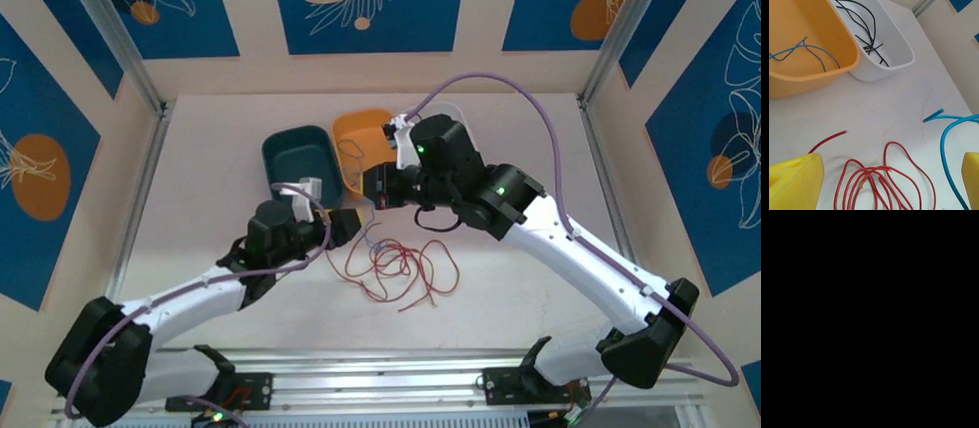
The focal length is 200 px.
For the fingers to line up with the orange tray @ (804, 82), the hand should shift 9.8 centimeters left.
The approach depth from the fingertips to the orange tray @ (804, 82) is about 13.1 centimeters.
